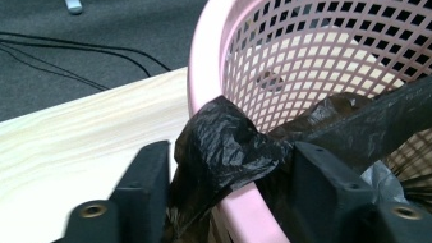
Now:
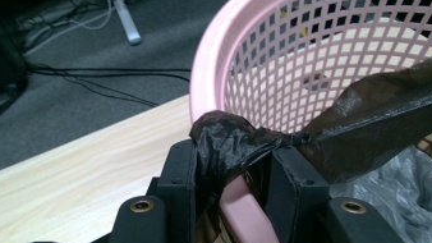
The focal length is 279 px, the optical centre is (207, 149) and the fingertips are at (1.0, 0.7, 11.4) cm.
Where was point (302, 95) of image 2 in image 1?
[260, 93]
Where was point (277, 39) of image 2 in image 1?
[266, 31]
